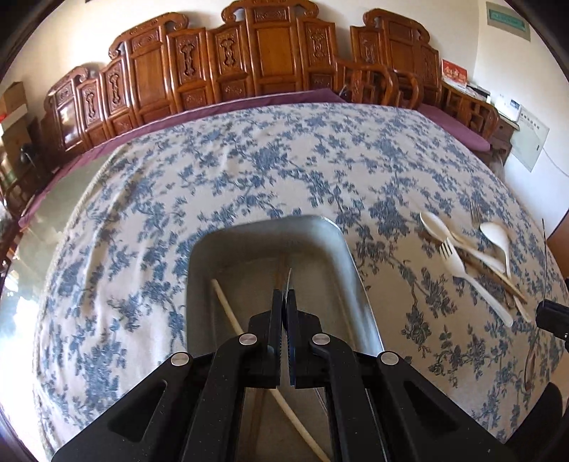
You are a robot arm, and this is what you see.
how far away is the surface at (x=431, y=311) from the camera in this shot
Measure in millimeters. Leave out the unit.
172
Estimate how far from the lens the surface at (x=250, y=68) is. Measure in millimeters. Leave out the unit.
880
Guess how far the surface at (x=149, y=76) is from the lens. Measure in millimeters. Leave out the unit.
778
